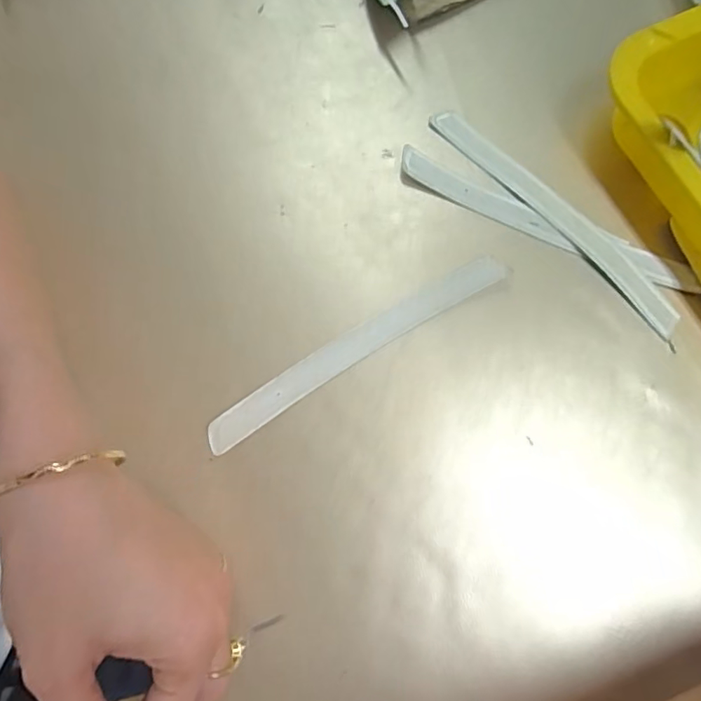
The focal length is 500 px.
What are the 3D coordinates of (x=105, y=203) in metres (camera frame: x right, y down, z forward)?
(-0.147, -0.088, 0.301)

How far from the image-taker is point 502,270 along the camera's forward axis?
0.293 m

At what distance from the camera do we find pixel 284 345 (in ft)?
0.949

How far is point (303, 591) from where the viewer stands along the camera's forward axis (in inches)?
10.09

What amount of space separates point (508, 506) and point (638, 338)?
0.406 ft

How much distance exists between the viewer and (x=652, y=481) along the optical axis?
27.2cm

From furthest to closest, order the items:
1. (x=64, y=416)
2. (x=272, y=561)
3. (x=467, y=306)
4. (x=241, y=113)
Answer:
(x=241, y=113) → (x=467, y=306) → (x=272, y=561) → (x=64, y=416)

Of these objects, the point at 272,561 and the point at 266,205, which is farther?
the point at 266,205

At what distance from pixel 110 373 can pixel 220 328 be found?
62mm

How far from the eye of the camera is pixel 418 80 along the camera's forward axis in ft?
1.100

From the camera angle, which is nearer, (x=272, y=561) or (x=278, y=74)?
(x=272, y=561)

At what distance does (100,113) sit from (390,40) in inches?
7.79

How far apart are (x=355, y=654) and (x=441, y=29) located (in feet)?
1.264

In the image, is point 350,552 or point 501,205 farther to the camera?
point 501,205

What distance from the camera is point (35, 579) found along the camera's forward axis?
172 millimetres

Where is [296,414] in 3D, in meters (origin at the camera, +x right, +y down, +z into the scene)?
(-0.030, 0.036, 0.281)

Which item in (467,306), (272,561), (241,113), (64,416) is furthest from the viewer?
(241,113)

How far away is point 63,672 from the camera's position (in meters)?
0.176

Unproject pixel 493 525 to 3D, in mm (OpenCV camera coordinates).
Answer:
(75, 92, 264)

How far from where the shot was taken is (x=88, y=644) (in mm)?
177

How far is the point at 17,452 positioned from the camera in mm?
182

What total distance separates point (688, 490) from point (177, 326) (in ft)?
0.962

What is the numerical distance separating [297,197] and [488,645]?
0.882ft
